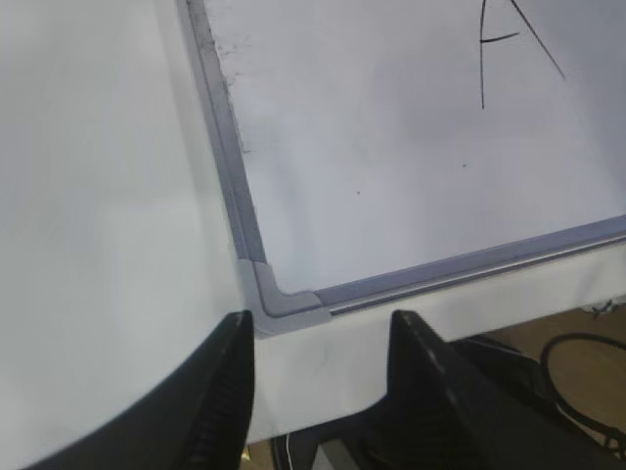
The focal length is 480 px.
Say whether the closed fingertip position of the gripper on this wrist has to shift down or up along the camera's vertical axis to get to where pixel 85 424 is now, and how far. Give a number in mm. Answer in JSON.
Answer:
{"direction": "down", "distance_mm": 79}

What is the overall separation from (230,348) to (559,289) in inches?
11.54

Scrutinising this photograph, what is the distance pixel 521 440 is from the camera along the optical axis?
0.221 feet

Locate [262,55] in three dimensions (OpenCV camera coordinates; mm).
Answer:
(-34, -111, 326)

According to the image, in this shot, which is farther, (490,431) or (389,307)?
(389,307)

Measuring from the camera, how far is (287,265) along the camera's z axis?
11.86 inches

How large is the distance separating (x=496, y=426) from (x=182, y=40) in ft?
1.025

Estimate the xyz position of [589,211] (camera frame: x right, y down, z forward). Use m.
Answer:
(0.191, -0.005, 0.336)

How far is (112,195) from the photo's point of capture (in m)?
0.297

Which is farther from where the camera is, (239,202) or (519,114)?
(519,114)

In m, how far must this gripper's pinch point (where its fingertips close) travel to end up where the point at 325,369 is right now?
0.183

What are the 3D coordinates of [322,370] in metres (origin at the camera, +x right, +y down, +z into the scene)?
(0.006, 0.092, 0.293)

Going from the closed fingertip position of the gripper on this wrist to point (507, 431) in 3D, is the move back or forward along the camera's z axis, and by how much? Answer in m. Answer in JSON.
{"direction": "back", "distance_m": 0.050}

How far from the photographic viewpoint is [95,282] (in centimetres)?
28.6

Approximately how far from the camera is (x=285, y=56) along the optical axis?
0.328m

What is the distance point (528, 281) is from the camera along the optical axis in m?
0.323

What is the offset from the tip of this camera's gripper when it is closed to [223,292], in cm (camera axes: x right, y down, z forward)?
(-5.8, 0.9, 17.5)

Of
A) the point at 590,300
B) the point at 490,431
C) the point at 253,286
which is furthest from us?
the point at 590,300

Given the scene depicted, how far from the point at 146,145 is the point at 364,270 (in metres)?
0.160

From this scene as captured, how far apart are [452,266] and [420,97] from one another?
0.390 feet

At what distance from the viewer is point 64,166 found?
0.296 metres

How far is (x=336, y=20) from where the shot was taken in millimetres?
338

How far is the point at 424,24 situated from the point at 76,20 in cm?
23.5

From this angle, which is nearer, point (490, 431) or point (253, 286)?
point (490, 431)

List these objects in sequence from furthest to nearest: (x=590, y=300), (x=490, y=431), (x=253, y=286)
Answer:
(x=590, y=300)
(x=253, y=286)
(x=490, y=431)

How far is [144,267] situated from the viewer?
291 mm

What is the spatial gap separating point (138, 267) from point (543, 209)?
0.881 feet
